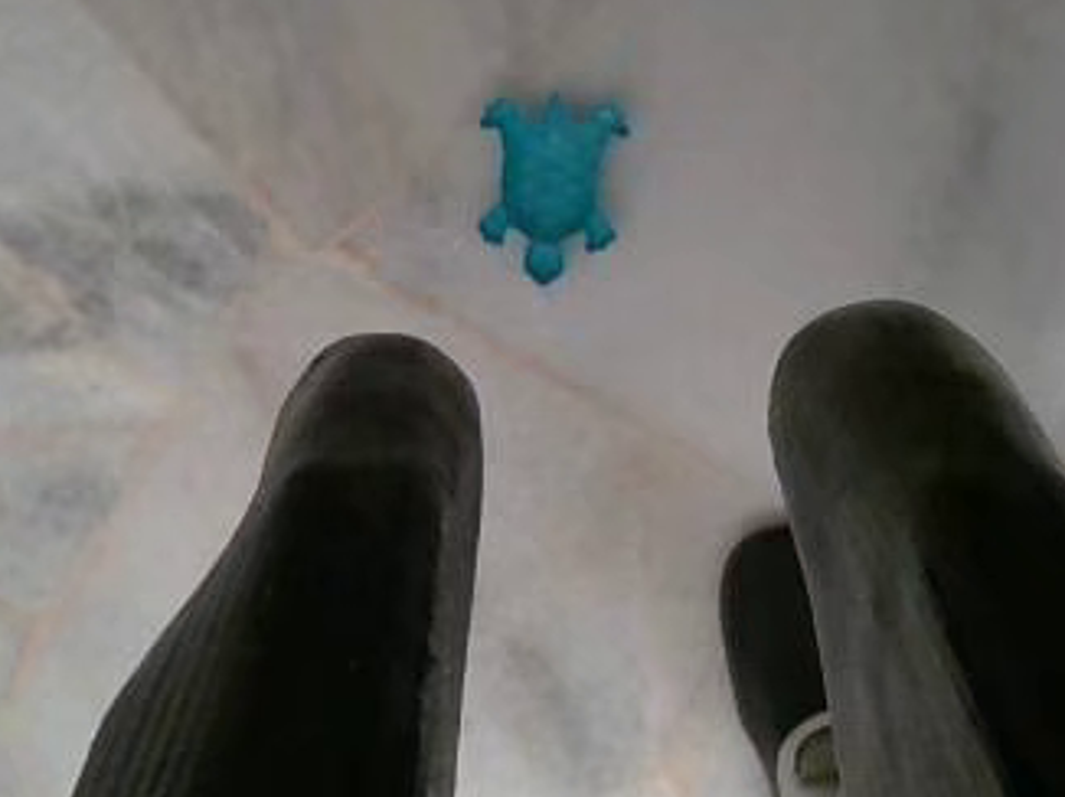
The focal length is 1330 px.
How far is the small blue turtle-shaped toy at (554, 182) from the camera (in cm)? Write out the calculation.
Real size ≈ 9.2 cm
Opposite edges: (552, 282), (557, 96)
Size in the image = √((557 − 552)² + (282 − 96)²) = 186 px
Distance = focal length × real size ÷ size in the image = 1330 × 9.2 ÷ 186 = 65.8 cm
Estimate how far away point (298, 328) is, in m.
0.675
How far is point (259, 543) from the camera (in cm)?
7.7
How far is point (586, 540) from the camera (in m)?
0.661
